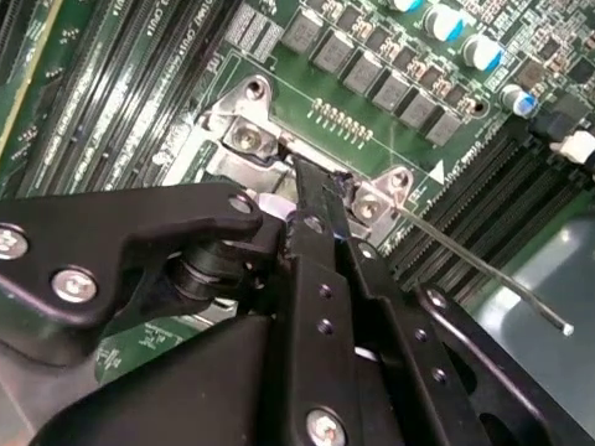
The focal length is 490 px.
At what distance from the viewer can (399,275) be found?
18.4cm

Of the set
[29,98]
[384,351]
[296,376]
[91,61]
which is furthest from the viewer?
[91,61]

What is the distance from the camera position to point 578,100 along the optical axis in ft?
0.488

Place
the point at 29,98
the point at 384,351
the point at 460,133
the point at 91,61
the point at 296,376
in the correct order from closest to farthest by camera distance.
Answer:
the point at 296,376 → the point at 384,351 → the point at 29,98 → the point at 91,61 → the point at 460,133

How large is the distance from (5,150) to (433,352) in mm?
110

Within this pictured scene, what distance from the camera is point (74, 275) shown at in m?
0.068

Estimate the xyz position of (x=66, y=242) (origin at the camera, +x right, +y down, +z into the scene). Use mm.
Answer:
(-35, 3, 73)

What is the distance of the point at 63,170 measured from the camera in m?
0.151

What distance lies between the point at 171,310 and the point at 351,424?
5.2cm

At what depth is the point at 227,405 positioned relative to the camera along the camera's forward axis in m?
0.067

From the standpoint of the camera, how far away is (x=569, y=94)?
148mm

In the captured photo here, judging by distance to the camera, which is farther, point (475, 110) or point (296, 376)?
point (475, 110)

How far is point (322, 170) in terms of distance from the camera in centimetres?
15.7

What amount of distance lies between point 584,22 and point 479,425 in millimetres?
122

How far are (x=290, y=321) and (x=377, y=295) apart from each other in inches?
1.29

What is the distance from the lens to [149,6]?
0.427 ft

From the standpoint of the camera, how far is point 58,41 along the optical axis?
0.114 metres

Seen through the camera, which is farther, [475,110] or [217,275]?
[475,110]

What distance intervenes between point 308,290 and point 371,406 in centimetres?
2.2

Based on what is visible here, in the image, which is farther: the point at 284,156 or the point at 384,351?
the point at 284,156

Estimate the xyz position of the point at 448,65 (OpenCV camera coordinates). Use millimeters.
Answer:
(44, -47, 146)

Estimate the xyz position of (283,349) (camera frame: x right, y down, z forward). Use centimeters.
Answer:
(-0.2, 1.9, 7.4)

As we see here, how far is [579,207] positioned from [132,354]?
17.8 cm
